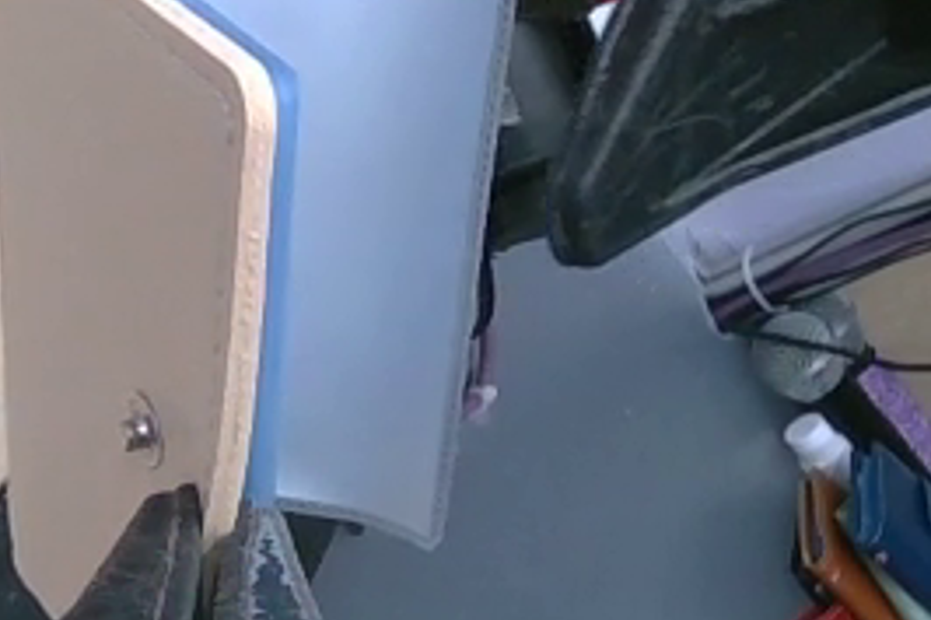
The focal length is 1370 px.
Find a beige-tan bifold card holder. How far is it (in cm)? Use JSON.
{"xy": [239, 82], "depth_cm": 13.1}
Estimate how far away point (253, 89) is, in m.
0.131
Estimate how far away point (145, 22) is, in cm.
14.3
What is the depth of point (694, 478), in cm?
73.7
